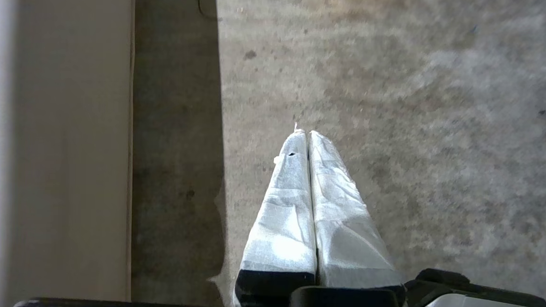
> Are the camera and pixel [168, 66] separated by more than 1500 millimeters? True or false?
false
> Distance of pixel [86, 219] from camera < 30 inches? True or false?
true
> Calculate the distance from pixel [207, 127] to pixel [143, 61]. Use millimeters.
About 212 millimeters, straight-line.
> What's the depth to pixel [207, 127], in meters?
It's about 0.664 meters away.
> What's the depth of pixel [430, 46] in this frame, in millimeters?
724 millimeters or so.
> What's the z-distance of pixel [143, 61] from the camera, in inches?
It's about 27.1 inches away.
